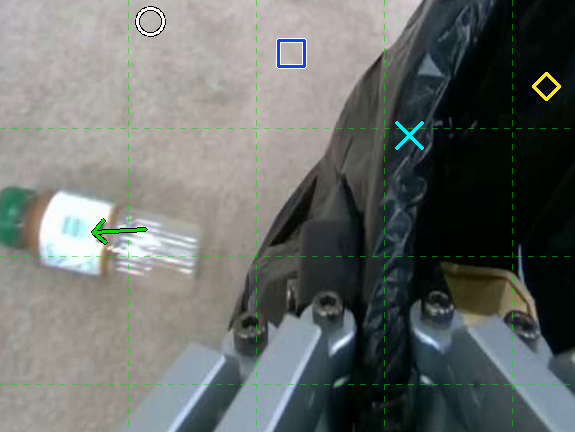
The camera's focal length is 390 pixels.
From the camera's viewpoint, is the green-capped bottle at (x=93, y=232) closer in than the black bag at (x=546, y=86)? No.
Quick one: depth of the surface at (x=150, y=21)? It's 48.1 centimetres away.
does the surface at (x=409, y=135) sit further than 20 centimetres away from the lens No.
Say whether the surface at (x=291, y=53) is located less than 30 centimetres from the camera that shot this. No.
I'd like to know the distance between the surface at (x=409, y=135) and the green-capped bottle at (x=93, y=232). Somewhere around 31.5 centimetres.
